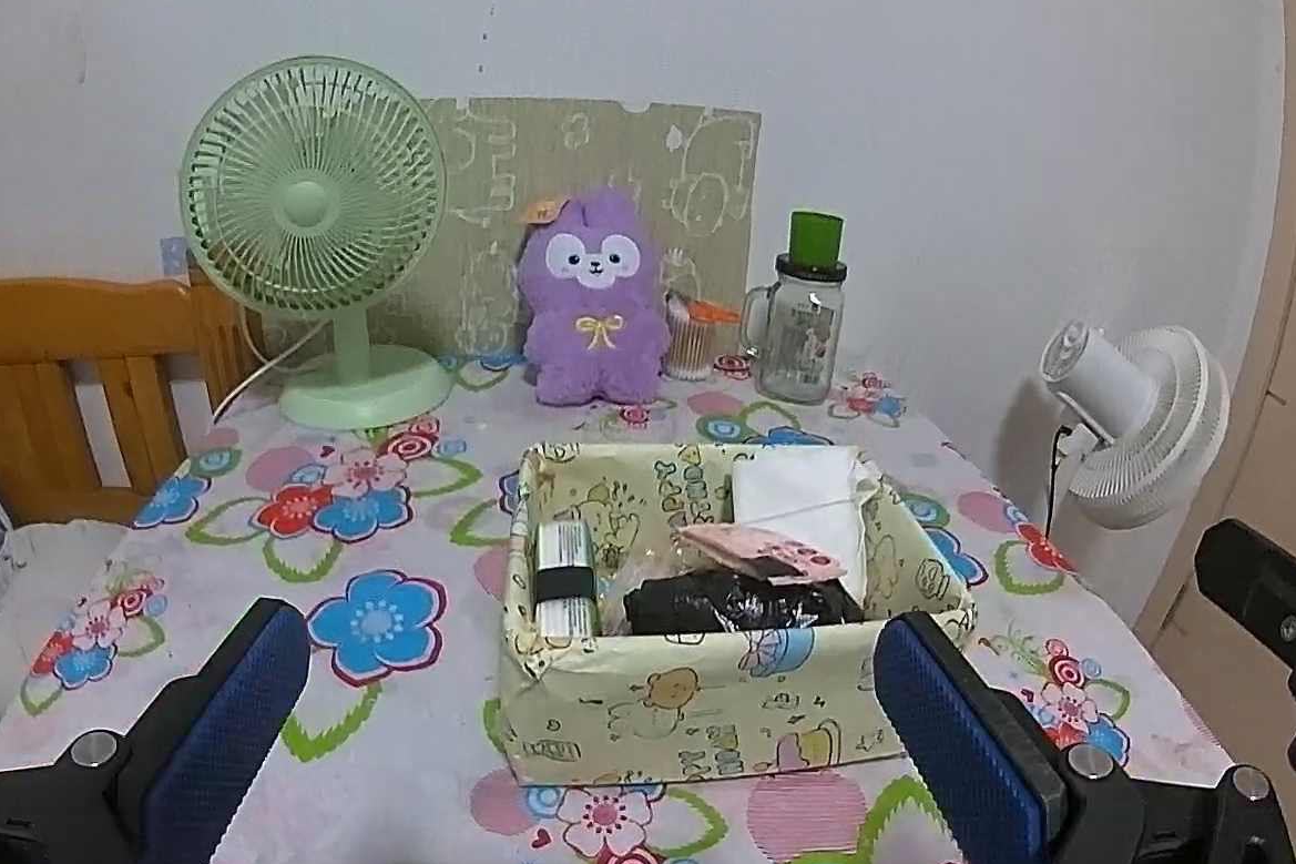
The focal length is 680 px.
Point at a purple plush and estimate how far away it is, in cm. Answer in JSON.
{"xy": [590, 268], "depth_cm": 65.6}
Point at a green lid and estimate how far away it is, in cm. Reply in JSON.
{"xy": [812, 227], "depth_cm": 62.0}
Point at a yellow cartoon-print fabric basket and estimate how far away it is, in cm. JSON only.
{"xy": [725, 703], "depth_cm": 25.2}
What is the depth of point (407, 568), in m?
0.429
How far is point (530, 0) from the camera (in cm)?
62.3
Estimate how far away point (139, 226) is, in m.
0.668
